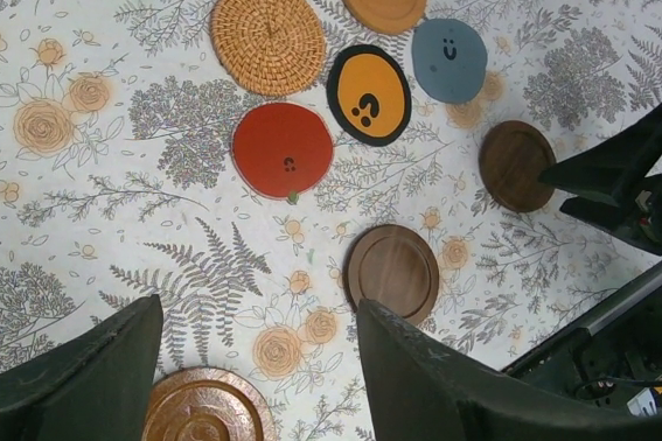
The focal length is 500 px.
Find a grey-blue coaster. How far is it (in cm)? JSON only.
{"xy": [450, 48], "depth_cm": 47.3}
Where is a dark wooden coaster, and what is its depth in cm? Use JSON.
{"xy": [515, 153], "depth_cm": 47.9}
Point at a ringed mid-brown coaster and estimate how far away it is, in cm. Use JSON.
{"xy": [267, 35], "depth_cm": 41.0}
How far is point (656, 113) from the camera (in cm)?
37.1
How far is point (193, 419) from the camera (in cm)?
35.7
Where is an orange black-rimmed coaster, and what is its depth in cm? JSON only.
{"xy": [367, 82], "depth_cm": 43.8}
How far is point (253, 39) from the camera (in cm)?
40.5
